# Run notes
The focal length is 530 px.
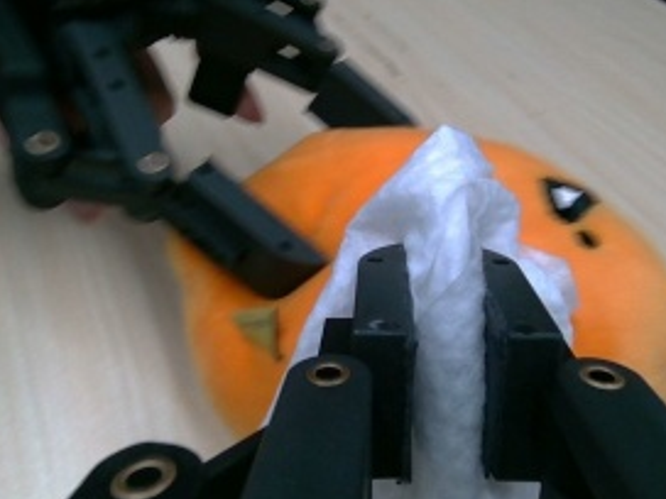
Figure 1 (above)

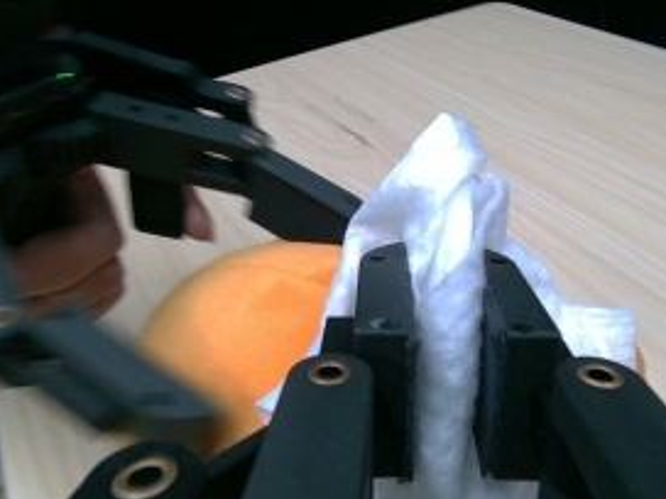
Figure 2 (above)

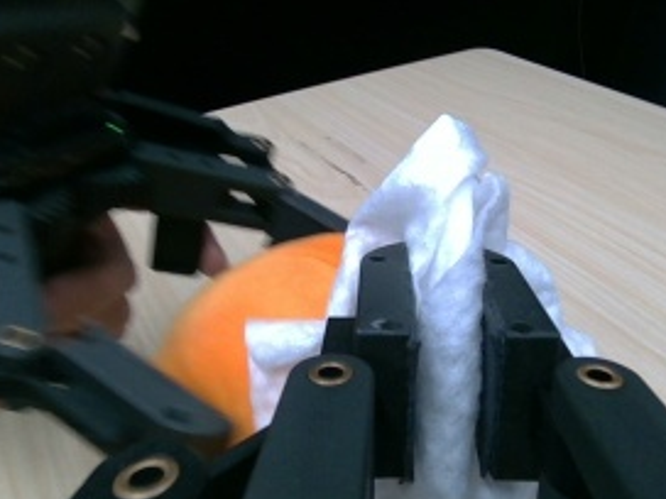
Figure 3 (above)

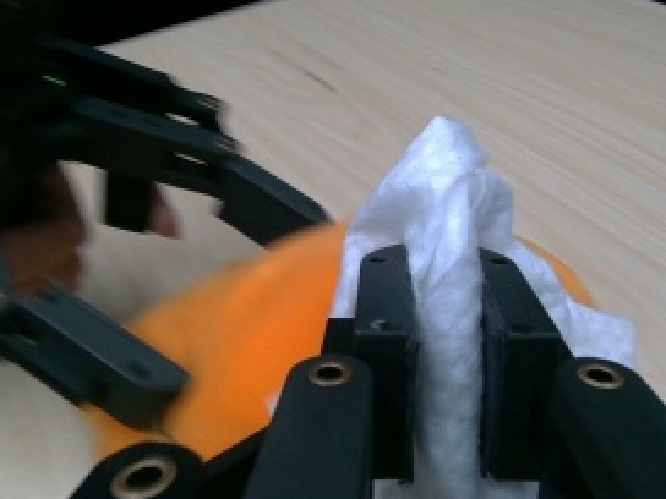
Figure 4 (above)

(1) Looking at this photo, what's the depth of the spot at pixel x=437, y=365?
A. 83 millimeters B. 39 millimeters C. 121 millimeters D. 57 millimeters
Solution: A
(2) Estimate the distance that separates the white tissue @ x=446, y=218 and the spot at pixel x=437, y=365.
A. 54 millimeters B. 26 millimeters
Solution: B
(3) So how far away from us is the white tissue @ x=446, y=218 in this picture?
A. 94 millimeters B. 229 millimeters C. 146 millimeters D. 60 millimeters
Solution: A
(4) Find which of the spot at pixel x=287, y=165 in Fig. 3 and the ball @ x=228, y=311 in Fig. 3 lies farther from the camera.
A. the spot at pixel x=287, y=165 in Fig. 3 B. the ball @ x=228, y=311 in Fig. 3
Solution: A
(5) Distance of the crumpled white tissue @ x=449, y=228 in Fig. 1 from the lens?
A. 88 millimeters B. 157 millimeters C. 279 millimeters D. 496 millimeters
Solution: A
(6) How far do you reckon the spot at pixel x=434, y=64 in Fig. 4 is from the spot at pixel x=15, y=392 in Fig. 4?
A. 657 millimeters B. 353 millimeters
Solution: B
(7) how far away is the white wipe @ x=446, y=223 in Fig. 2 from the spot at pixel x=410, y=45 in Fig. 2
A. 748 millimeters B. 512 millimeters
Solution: B
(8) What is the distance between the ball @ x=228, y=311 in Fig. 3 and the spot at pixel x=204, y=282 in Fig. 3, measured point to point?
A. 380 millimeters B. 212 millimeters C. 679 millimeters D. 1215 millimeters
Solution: B
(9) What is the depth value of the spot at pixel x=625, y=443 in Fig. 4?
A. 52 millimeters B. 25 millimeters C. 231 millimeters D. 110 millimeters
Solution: A
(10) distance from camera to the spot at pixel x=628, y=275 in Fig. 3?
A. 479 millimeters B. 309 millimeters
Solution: B
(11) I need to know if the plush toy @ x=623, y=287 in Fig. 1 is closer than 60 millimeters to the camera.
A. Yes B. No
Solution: B
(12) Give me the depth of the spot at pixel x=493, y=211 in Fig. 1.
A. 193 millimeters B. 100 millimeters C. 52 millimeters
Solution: B
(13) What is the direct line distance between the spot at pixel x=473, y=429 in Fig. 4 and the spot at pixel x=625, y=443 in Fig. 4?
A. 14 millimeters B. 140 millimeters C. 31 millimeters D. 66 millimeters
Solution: C
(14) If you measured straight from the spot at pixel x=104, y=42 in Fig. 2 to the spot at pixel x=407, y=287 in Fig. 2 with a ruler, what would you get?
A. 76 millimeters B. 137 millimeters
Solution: B
